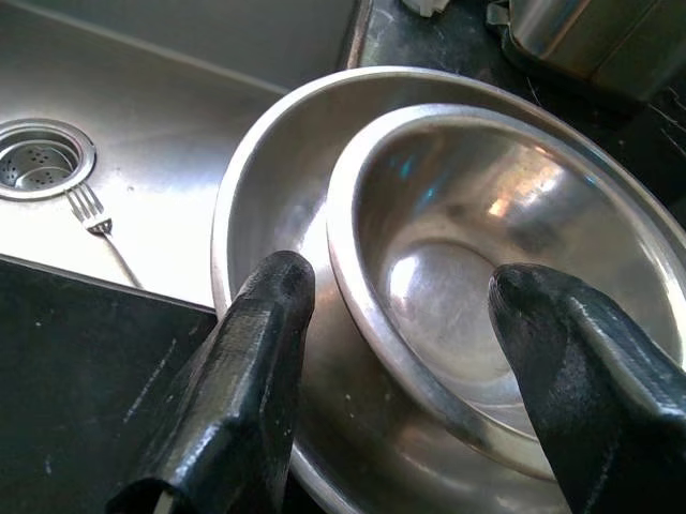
Depth-wise, which is further back, the small shiny steel bowl at (450, 295) or the wider steel dish at (256, 235)?
Answer: Farther: the small shiny steel bowl
Distance from camera: which is greater, the point at (597, 360) or the drain at (39, 162)?
Answer: Looks like the drain at (39, 162).
Can you tell me whether the point at (226, 331) or the steel fork at (98, 230) is closer to the camera?
Answer: Going with the point at (226, 331).
